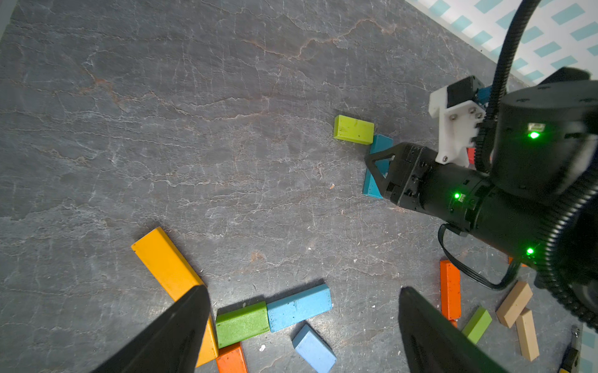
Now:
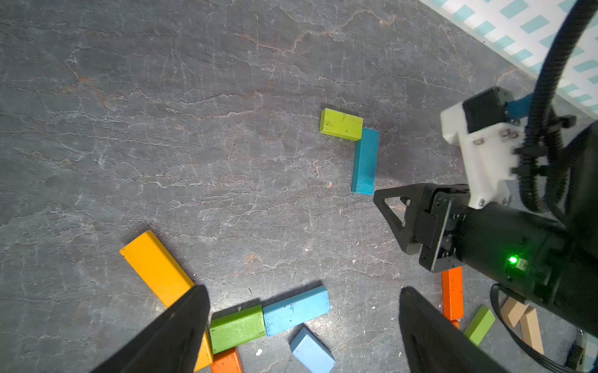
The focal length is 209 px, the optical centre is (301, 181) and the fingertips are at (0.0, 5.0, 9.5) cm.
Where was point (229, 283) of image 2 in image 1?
[234, 280]
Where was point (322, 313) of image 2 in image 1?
[323, 311]
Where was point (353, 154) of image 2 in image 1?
[355, 157]
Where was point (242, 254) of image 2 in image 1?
[247, 251]
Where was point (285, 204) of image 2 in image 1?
[289, 204]
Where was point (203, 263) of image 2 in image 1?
[210, 260]
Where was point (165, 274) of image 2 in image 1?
[173, 269]
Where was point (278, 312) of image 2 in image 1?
[282, 309]
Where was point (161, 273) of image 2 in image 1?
[169, 269]
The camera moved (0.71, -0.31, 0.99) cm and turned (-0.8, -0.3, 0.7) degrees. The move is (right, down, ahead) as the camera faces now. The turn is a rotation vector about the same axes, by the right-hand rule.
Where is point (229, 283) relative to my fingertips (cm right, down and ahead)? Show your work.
Match in image 1: (234, 280)
Lens distortion: small
Corrected for the turn = (234, 280) rotated by (0.8, 0.3, -0.7) degrees = (237, 277)
Parallax in x = 237 − 229 = 8 px, too small to triangulate
Estimated depth ≈ 25.7 cm
Right of the camera ≈ -8.9 cm
Down from the camera ≈ 11.9 cm
From the fingertips = (right, down, depth) − fingertips = (-8.9, 11.9, 25.7) − (0.0, 5.0, 9.5) = (-8.9, 6.9, 16.2) cm
Would the fingertips close on that exact spot? no
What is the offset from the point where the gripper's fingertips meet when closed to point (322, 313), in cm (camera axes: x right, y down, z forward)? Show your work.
Match in image 1: (323, 311)
Lens distortion: small
Corrected for the turn = (323, 311) rotated by (0.8, 0.3, -0.7) degrees = (325, 307)
Parallax in y = 307 − 313 = -6 px, too small to triangulate
Estimated depth ≈ 27.6 cm
Right of the camera ≈ 2.7 cm
Down from the camera ≈ 16.4 cm
From the fingertips = (right, down, depth) − fingertips = (2.7, 16.4, 27.6) − (0.0, 5.0, 9.5) = (2.7, 11.4, 18.1) cm
Would the fingertips close on that exact spot? no
